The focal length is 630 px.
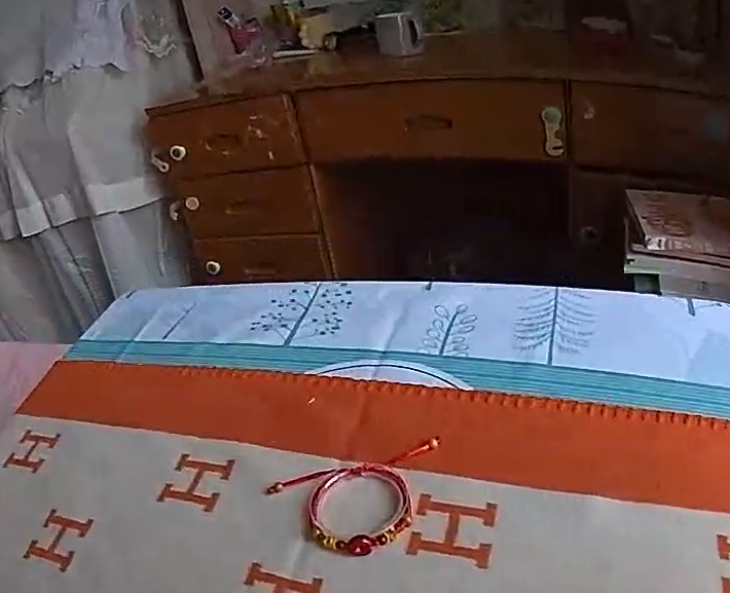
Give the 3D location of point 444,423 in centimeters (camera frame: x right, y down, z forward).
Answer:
(5.2, 8.1, 39.7)

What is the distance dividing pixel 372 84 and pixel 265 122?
230 millimetres

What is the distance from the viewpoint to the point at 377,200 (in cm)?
142.9

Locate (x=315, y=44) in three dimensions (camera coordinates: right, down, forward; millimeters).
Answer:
(-112, -623, 1447)

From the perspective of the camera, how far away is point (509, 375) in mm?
432

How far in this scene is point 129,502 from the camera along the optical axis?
383 mm

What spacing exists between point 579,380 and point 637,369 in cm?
4.6

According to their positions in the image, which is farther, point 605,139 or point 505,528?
point 605,139

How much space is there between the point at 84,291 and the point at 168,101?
0.517 meters

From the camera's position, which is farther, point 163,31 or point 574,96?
point 163,31

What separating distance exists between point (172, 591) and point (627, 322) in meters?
0.381

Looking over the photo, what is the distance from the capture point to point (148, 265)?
1.447m

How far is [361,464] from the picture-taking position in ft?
1.237

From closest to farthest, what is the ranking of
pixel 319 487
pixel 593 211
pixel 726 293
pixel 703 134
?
pixel 319 487 < pixel 726 293 < pixel 703 134 < pixel 593 211

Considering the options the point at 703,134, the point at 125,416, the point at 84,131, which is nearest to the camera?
the point at 125,416

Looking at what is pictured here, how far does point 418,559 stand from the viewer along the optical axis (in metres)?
0.310

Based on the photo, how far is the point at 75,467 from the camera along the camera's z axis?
423 mm

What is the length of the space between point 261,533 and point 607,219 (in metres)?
0.927

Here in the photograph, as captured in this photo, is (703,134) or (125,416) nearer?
(125,416)

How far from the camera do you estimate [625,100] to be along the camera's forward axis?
0.961 m

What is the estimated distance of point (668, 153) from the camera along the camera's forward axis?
3.193ft

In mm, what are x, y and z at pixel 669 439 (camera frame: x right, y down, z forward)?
(191, 79, 353)

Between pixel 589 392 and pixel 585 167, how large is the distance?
744 millimetres
